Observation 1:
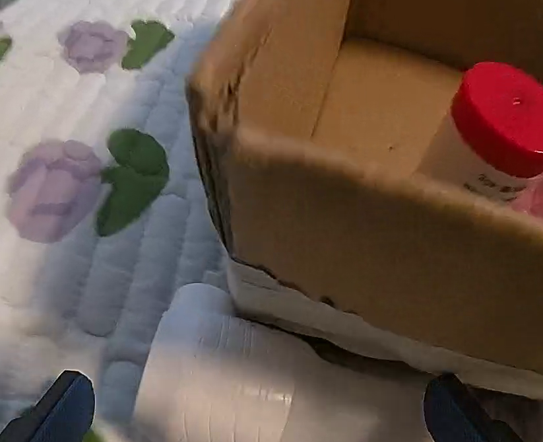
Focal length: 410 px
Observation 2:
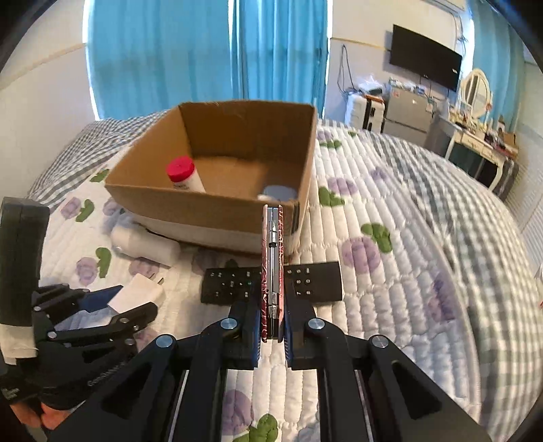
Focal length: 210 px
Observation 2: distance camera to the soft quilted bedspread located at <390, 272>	7.2 in.
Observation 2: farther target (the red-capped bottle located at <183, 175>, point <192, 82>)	Point <192, 82>.
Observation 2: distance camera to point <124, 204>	7.7 in.
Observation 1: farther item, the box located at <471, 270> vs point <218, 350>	Point <218, 350>.
